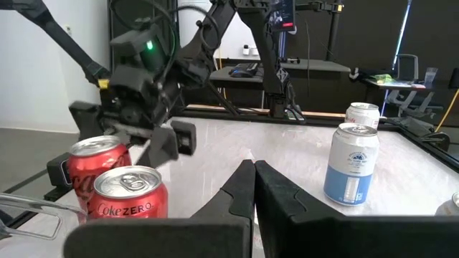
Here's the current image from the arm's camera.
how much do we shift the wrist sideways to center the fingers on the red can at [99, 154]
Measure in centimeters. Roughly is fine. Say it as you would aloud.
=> Left by sixteen centimetres.
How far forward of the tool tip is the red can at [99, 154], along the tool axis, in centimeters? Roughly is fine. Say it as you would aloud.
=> Thirteen centimetres.
